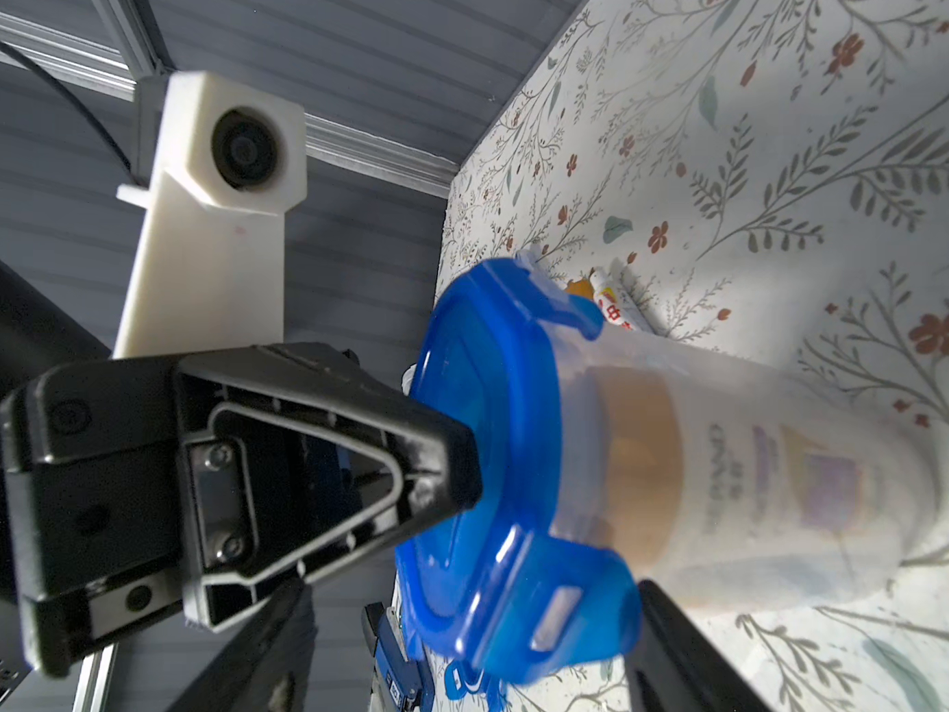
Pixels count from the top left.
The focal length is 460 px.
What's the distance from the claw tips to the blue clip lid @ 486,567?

14 mm.

